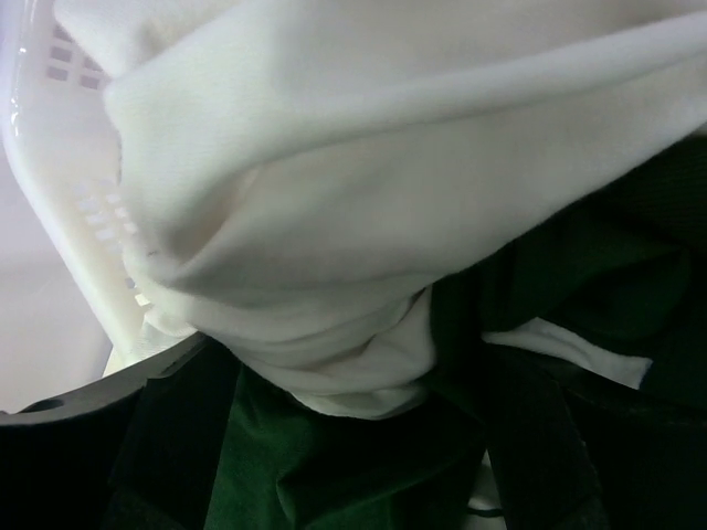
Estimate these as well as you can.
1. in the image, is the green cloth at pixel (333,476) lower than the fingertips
Yes.
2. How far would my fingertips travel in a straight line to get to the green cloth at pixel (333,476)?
Roughly 1.9 inches.
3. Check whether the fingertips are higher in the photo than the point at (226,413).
Yes.
